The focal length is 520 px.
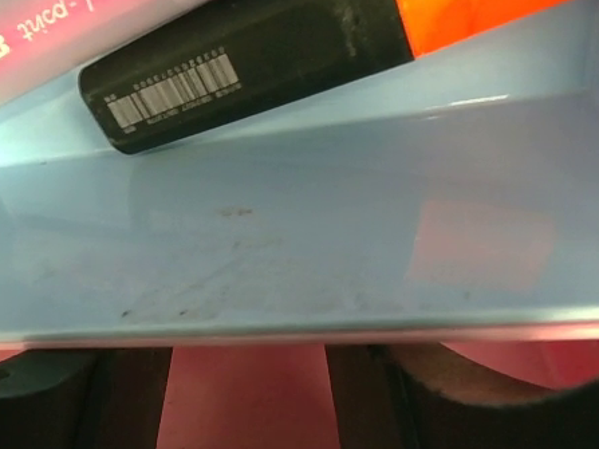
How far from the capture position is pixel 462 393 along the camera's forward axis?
0.222 ft

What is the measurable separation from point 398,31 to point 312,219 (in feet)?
0.14

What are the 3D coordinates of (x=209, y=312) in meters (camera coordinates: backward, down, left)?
(-0.084, 0.014, 0.015)

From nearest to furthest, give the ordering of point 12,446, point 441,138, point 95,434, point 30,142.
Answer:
point 12,446
point 95,434
point 441,138
point 30,142

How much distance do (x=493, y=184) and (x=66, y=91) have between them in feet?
0.36

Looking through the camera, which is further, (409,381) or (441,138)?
(441,138)

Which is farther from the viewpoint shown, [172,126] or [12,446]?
[172,126]

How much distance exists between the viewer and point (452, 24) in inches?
4.23

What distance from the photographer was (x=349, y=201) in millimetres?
105

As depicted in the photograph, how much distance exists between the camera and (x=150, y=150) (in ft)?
0.46

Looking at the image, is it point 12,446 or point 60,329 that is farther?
point 60,329

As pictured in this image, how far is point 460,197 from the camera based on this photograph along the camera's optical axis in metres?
0.10

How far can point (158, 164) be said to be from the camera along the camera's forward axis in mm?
133

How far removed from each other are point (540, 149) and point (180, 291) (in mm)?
78

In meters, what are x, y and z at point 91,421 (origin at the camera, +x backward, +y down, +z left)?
(-0.073, 0.028, 0.030)

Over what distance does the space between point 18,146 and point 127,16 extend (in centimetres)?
6.7

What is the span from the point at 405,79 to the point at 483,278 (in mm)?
66

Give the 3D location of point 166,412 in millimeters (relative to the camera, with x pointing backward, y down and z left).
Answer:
(-154, 56, 40)

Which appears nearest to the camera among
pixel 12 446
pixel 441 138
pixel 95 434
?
pixel 12 446

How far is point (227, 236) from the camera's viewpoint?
101 mm

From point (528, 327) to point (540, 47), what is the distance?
0.259ft

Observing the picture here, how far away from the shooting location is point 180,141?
0.14 meters

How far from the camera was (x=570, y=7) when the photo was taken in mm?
121
